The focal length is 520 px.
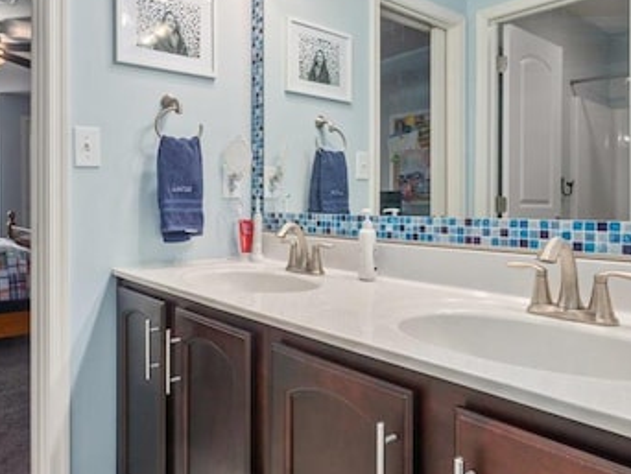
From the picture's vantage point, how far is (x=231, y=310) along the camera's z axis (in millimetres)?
1144

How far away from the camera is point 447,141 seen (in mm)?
1455

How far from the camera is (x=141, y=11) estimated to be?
5.32 feet

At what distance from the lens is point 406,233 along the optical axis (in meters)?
1.54

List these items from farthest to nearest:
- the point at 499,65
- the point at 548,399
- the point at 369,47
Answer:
the point at 369,47 → the point at 499,65 → the point at 548,399

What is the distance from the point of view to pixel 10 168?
609 centimetres

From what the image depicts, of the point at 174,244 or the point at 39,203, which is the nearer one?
the point at 39,203

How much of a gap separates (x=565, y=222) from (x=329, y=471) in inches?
29.5

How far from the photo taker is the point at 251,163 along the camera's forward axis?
1.99m

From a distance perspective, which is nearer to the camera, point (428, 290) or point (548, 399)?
point (548, 399)

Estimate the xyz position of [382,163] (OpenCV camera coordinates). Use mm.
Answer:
(201, -236, 1635)

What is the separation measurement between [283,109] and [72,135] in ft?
2.47

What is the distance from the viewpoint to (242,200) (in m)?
1.98

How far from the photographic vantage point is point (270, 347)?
3.49 feet

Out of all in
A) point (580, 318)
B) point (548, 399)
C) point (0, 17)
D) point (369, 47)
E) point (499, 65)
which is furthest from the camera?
point (0, 17)

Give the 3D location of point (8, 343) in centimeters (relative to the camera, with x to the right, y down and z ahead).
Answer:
(-214, 74, 340)

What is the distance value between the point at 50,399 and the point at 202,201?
30.8 inches

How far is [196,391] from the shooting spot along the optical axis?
1277 mm

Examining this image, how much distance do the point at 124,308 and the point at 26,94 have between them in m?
5.56

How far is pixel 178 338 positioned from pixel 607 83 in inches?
45.2

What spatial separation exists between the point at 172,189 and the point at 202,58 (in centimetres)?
51

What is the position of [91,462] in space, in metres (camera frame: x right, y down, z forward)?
(-0.72, 0.71, 1.61)

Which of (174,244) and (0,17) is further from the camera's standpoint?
(0,17)
